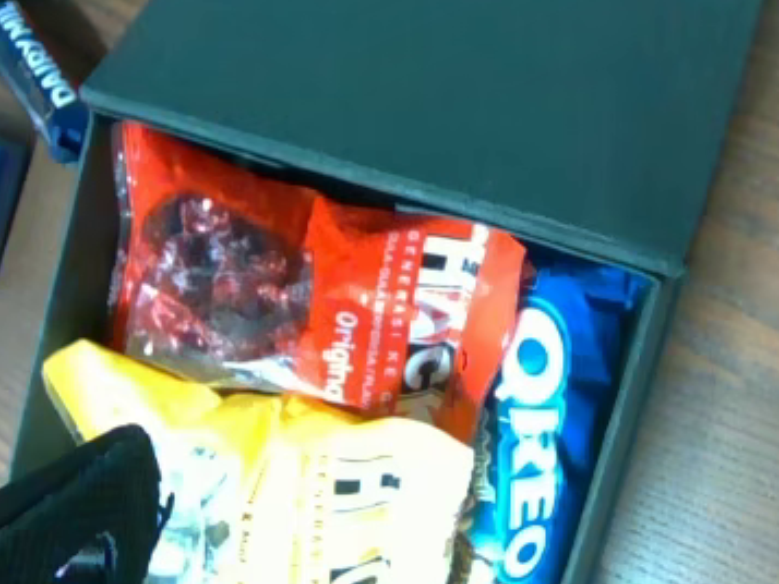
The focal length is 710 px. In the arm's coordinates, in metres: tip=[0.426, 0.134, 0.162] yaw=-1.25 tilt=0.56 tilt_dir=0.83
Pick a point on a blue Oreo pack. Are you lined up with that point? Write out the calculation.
Blue Oreo pack: pixel (553, 391)
Going straight down, the gripper lands at: (617, 352)
Gap right in the picture ≈ -0.019 m
Gap up in the picture ≈ -0.012 m
Picture right, in the arm's axes = (cos(yaw), sin(yaw)) = (cos(-1.25), sin(-1.25)) = (0.315, -0.949)
Picture up, in the arm's axes = (-sin(yaw), cos(yaw)) = (0.949, 0.315)
Move = gap right · picture right + gap up · picture up = -0.019 · (0.315, -0.949) + (-0.012) · (0.949, 0.315) = (-0.017, 0.014) m
Target = tip + move = (0.426, 0.134) + (-0.017, 0.014) = (0.409, 0.148) m
Length of the move = √((-0.017)² + 0.014²) = 0.022 m
Lined up (within 0.02 m)? 0.022 ≥ 0.02, so no
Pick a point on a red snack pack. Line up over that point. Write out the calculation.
Red snack pack: pixel (302, 293)
Going straight down, the gripper lands at: (617, 352)
Gap right in the picture ≈ -0.102 m
Gap up in the picture ≈ 0.018 m
Picture right, in the arm's axes = (cos(yaw), sin(yaw)) = (cos(-1.25), sin(-1.25)) = (0.315, -0.949)
Picture up, in the arm's axes = (-sin(yaw), cos(yaw)) = (0.949, 0.315)
Move = gap right · picture right + gap up · picture up = -0.102 · (0.315, -0.949) + 0.018 · (0.949, 0.315) = (-0.015, 0.102) m
Target = tip + move = (0.426, 0.134) + (-0.015, 0.102) = (0.411, 0.236) m
Length of the move = √((-0.015)² + 0.102²) = 0.103 m
Lined up before the move (within 0.02 m)? 0.103 ≥ 0.02, so no
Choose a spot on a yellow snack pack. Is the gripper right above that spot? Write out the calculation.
Yellow snack pack: pixel (315, 493)
Going straight down, the gripper lands at: (617, 352)
Gap right in the picture ≈ -0.087 m
Gap up in the picture ≈ -0.042 m
Picture right, in the arm's axes = (cos(yaw), sin(yaw)) = (cos(-1.25), sin(-1.25)) = (0.315, -0.949)
Picture up, in the arm's axes = (-sin(yaw), cos(yaw)) = (0.949, 0.315)
Move = gap right · picture right + gap up · picture up = -0.087 · (0.315, -0.949) + (-0.042) · (0.949, 0.315) = (-0.067, 0.069) m
Target = tip + move = (0.426, 0.134) + (-0.067, 0.069) = (0.359, 0.203) m
Length of the move = √((-0.067)² + 0.069²) = 0.096 m
Lined up (within 0.02 m)? 0.096 ≥ 0.02, so no
